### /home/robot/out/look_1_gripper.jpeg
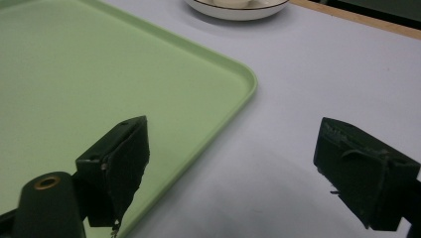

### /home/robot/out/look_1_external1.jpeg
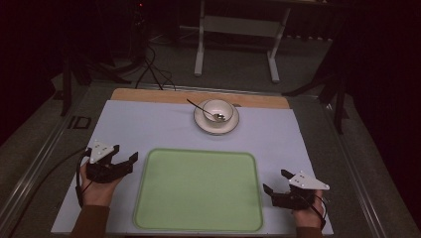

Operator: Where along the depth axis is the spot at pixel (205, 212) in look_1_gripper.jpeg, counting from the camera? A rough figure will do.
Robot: roughly 0.14 metres
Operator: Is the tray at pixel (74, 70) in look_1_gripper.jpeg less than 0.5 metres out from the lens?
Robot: yep
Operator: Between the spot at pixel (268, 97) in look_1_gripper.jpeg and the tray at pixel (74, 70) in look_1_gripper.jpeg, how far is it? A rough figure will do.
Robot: roughly 0.21 metres
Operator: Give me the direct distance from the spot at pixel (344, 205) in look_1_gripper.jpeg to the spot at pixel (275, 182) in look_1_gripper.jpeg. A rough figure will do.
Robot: roughly 0.05 metres
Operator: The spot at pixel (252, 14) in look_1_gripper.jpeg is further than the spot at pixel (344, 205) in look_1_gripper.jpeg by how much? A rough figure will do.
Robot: roughly 0.14 metres
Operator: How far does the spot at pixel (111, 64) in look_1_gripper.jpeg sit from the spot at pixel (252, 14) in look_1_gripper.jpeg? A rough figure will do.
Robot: roughly 0.19 metres
